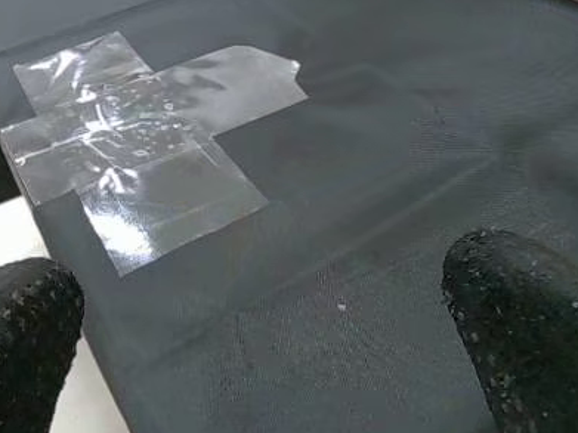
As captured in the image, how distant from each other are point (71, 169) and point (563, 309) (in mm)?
203

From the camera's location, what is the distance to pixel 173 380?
0.573 ft

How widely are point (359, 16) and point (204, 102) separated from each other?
9.7 centimetres

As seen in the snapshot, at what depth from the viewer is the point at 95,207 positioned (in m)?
0.223

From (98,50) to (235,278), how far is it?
0.528ft

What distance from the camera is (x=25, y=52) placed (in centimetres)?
29.8

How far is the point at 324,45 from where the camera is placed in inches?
11.41

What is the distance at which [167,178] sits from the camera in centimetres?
23.1

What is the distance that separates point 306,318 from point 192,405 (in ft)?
0.142

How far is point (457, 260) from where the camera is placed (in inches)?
4.12

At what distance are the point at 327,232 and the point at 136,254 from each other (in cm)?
6.6

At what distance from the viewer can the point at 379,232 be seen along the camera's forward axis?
20.8 centimetres

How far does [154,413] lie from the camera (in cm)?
16.9

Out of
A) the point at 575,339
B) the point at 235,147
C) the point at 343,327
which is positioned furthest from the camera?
the point at 235,147

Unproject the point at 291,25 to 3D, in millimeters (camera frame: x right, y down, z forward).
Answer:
(1, -95, 302)

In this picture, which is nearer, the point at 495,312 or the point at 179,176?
the point at 495,312

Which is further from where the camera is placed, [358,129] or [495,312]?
[358,129]

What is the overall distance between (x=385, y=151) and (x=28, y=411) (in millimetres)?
181

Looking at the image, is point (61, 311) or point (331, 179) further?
point (331, 179)

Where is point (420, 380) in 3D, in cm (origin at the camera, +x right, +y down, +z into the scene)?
(3.6, 4.6, 17.3)

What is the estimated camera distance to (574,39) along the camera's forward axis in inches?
11.01

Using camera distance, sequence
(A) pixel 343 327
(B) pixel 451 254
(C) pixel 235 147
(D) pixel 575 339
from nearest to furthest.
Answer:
(D) pixel 575 339
(B) pixel 451 254
(A) pixel 343 327
(C) pixel 235 147

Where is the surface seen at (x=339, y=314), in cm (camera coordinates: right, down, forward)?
(1.5, 3.0, 18.7)
